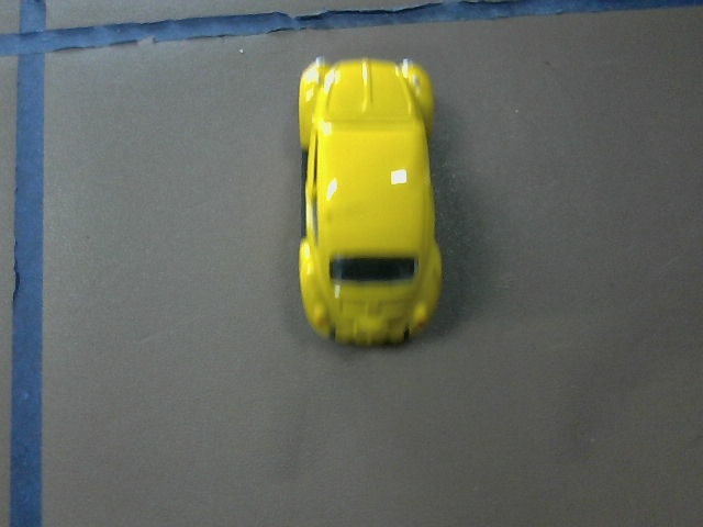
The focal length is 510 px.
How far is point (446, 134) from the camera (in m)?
0.197
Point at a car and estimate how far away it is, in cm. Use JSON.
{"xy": [369, 258], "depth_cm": 15.3}
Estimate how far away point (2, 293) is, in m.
0.176
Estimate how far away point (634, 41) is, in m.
0.211
